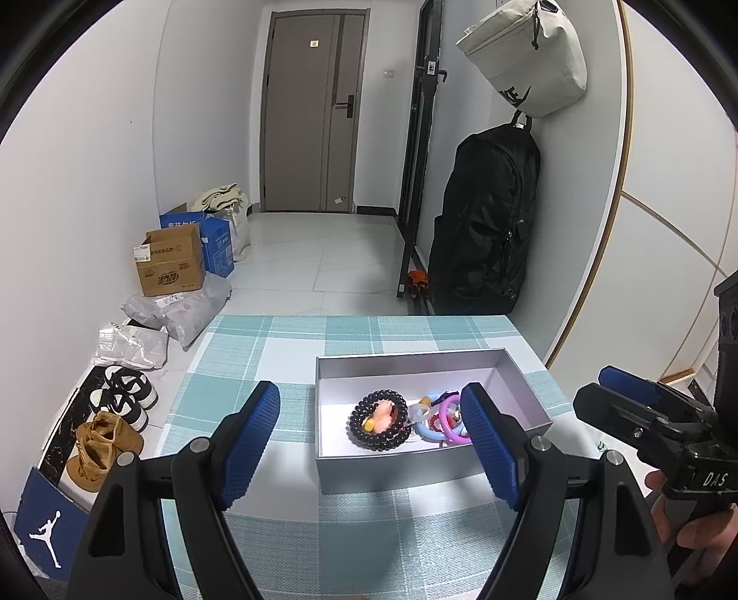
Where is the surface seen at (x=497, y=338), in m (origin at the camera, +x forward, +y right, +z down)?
(0.373, 0.183, 0.033)

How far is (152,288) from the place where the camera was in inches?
34.17

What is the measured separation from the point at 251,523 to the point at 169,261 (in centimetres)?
102.0

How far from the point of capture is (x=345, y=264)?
1.539m

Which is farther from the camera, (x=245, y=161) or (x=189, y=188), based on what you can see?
(x=245, y=161)

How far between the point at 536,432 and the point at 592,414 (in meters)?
0.100

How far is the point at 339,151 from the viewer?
212.2cm

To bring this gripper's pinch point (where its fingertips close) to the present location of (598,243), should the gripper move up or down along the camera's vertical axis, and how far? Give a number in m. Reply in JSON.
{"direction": "up", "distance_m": 0.153}

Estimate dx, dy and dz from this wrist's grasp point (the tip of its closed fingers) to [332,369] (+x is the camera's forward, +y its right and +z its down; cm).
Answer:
(11.0, -3.1, 1.1)

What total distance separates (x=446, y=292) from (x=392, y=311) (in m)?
0.580

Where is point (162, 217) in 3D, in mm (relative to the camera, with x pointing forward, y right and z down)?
(988, -938, -444)

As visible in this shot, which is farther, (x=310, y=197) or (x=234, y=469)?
(x=310, y=197)

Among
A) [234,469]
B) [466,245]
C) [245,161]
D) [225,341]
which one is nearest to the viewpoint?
[234,469]

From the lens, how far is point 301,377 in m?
0.292

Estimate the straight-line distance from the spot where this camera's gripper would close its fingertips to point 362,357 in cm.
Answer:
10.7

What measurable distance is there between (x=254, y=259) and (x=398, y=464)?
5.111 feet

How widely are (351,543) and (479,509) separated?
0.104 metres

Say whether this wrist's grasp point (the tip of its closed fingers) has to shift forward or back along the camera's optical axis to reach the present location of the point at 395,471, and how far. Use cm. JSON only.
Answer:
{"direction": "forward", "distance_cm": 4.3}

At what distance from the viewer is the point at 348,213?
8.019 ft

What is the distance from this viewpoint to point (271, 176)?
219.9 centimetres

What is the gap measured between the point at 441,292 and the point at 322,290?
2.458 ft

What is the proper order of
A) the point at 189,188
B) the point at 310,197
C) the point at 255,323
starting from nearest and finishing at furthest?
the point at 255,323 < the point at 189,188 < the point at 310,197

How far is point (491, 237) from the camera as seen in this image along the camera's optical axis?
48.8cm

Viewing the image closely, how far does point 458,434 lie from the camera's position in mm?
224

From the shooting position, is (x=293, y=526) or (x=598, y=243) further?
(x=598, y=243)

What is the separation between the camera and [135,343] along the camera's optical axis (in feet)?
2.367

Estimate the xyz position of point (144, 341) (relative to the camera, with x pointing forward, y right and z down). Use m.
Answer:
(0.751, -0.768, 0.091)
